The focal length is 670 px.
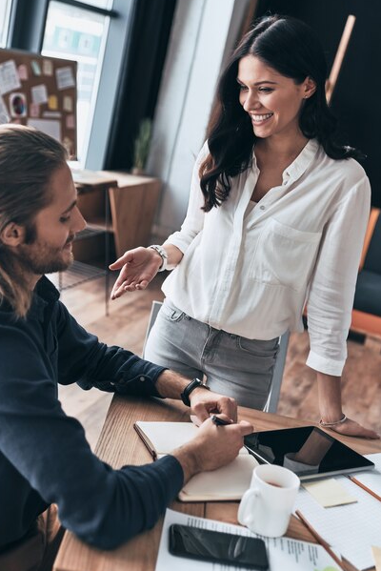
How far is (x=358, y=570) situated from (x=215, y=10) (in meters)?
4.92

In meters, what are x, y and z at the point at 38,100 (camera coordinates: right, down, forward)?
(-0.88, -1.07, 3.84)

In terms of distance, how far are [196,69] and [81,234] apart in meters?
1.72

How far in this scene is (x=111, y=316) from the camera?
13.5 ft

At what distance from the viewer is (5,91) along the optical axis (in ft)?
11.7

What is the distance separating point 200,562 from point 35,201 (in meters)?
0.63

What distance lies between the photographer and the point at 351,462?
1.33 m

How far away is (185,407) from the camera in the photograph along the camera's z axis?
1.44 m

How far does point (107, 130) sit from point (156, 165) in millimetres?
583

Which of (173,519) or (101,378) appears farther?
(101,378)

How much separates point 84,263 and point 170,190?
1.07 meters

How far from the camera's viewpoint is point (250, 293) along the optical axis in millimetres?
1614

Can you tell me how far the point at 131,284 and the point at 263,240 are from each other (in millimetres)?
334

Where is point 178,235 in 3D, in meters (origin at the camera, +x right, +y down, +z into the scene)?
(-0.03, -0.13, 1.78)

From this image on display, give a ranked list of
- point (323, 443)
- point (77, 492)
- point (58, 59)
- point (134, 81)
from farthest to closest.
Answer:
point (134, 81)
point (58, 59)
point (323, 443)
point (77, 492)

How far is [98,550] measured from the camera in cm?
97

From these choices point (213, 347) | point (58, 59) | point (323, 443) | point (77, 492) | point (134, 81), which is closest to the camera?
point (77, 492)

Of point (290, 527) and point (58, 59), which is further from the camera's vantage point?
point (58, 59)

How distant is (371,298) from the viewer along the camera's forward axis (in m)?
4.78

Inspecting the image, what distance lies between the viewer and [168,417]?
1394 millimetres

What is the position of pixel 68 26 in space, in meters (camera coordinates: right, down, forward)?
(-0.83, -1.75, 4.50)

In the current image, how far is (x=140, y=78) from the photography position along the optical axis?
5386mm

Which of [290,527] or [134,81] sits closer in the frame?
[290,527]
